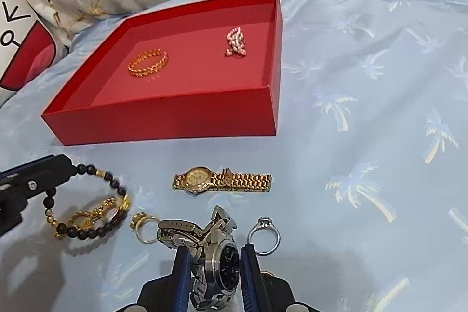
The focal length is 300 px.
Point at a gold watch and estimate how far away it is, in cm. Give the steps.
Position in the image: (196, 181)
Opposite edges: (173, 180), (271, 180)
Size in pixels = 271 - 173 = 98 px
Actual size ~ 7.5 cm
Distance = focal length * actual size / size in pixels = 300 * 7.5 / 98 = 23.0 cm
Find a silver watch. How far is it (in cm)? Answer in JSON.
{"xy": [210, 244], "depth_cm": 11.6}
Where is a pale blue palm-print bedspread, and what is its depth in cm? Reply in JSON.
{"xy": [432, 159], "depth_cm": 18.6}
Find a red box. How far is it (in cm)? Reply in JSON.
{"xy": [205, 92], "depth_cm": 22.0}
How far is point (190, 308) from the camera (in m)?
0.166
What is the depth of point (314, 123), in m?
0.241
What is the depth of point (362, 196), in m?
0.186
